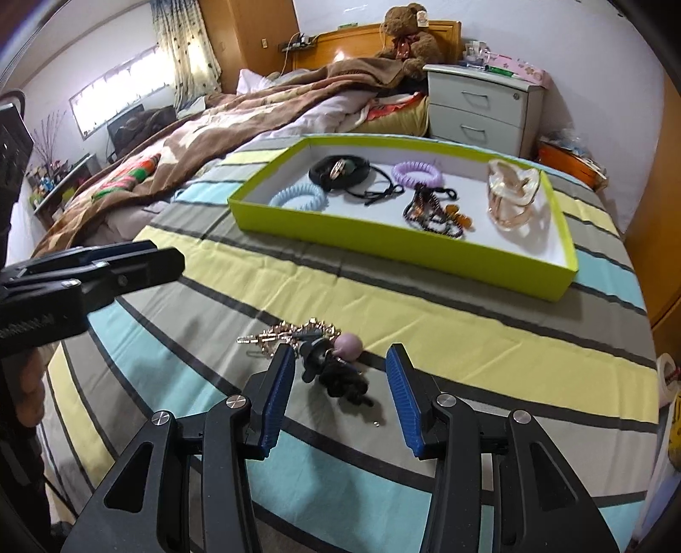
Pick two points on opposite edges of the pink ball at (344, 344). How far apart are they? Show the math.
Real size ≈ 1.5 cm
Opposite edges: (335, 339), (361, 353)
Size in pixels = √((361 - 335)² + (353 - 339)²) = 30 px
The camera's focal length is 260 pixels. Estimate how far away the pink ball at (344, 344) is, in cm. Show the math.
Distance = focal length · real size / size in pixels = 260 · 1.5 / 30 = 13.0 cm
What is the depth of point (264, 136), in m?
0.580
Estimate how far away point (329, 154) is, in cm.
29.0
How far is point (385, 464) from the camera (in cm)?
10.1
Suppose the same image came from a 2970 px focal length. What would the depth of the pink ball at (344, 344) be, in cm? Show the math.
Distance = focal length · real size / size in pixels = 2970 · 1.5 / 30 = 148.5 cm
